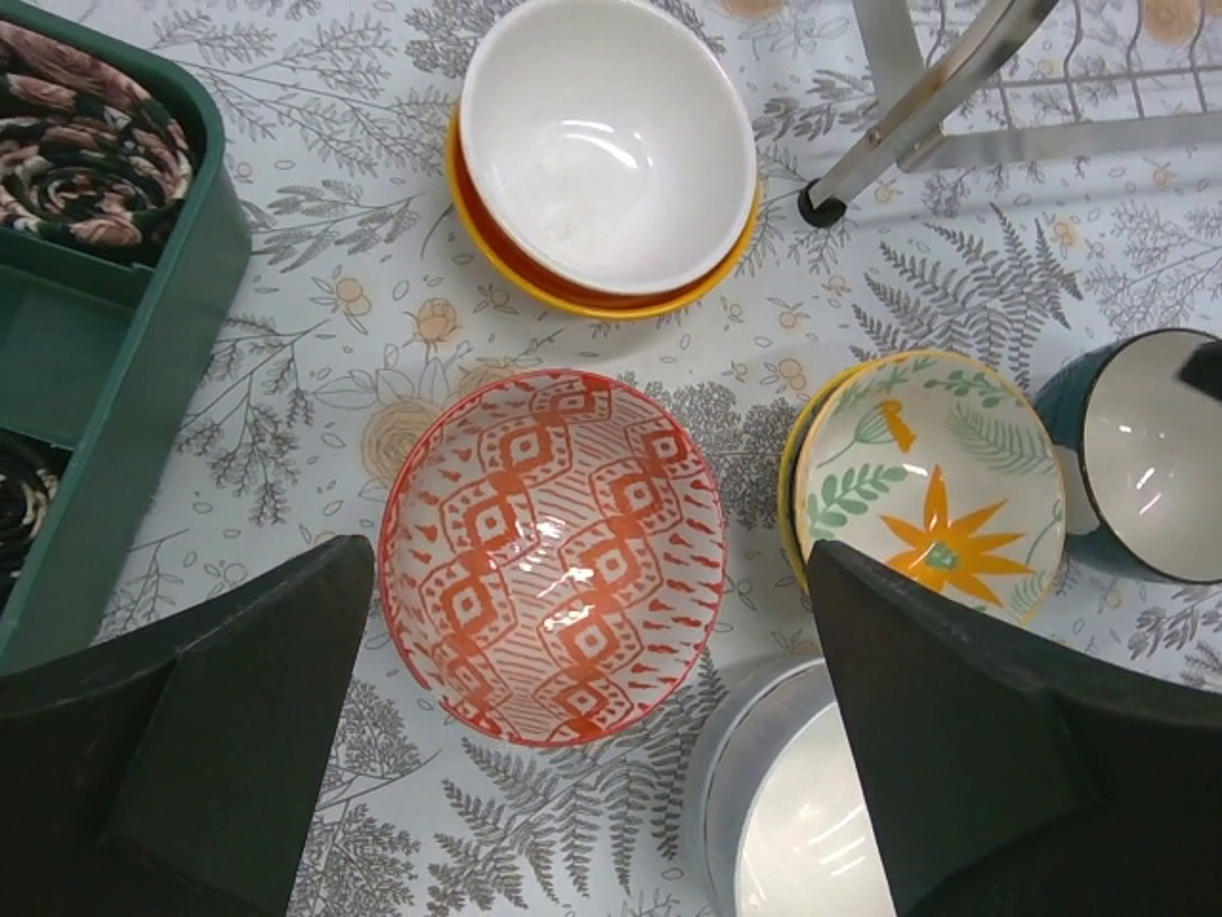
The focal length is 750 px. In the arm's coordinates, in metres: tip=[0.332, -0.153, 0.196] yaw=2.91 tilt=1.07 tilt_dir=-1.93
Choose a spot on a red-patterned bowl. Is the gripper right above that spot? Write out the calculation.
Red-patterned bowl: pixel (554, 545)
Where the gripper would land: (513, 574)
Offset right in the image ≈ 0.016 m
Offset up in the image ≈ 0.011 m
Image right, in the arm's axes = (cos(yaw), sin(yaw)) = (cos(2.91), sin(2.91)) = (-0.973, 0.230)
Image up, in the arm's axes = (-sin(yaw), cos(yaw)) = (-0.230, -0.973)
Move = offset right * image right + offset up * image up = 0.016 * (-0.973, 0.230) + 0.011 * (-0.230, -0.973) = (-0.018, -0.007) m
Target = tip + move = (0.332, -0.153) + (-0.018, -0.007) = (0.314, -0.160) m
Length of the move = sqrt((-0.018)^2 + (-0.007)^2) = 0.019 m
Lined up (within 0.02 m)? 0.019 < 0.02, so yes
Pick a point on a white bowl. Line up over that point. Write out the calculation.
White bowl: pixel (608, 144)
Where the gripper would land: (513, 574)
Offset right in the image ≈ 0.036 m
Offset up in the image ≈ 0.182 m
Image right, in the arm's axes = (cos(yaw), sin(yaw)) = (cos(2.91), sin(2.91)) = (-0.973, 0.230)
Image up, in the arm's axes = (-sin(yaw), cos(yaw)) = (-0.230, -0.973)
Move = offset right * image right + offset up * image up = 0.036 * (-0.973, 0.230) + 0.182 * (-0.230, -0.973) = (-0.077, -0.169) m
Target = tip + move = (0.332, -0.153) + (-0.077, -0.169) = (0.255, -0.322) m
Length of the move = sqrt((-0.077)^2 + (-0.169)^2) = 0.186 m
Lined up already (within 0.02 m)? 0.186 >= 0.02, so no
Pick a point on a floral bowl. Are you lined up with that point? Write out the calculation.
Floral bowl: pixel (927, 463)
Where the gripper would land: (513, 574)
Offset right in the image ≈ 0.189 m
Offset up in the image ≈ 0.053 m
Image right, in the arm's axes = (cos(yaw), sin(yaw)) = (cos(2.91), sin(2.91)) = (-0.973, 0.230)
Image up, in the arm's axes = (-sin(yaw), cos(yaw)) = (-0.230, -0.973)
Move = offset right * image right + offset up * image up = 0.189 * (-0.973, 0.230) + 0.053 * (-0.230, -0.973) = (-0.196, -0.008) m
Target = tip + move = (0.332, -0.153) + (-0.196, -0.008) = (0.136, -0.161) m
Length of the move = sqrt((-0.196)^2 + (-0.008)^2) = 0.196 m
Lined up (within 0.02 m)? 0.196 >= 0.02, so no
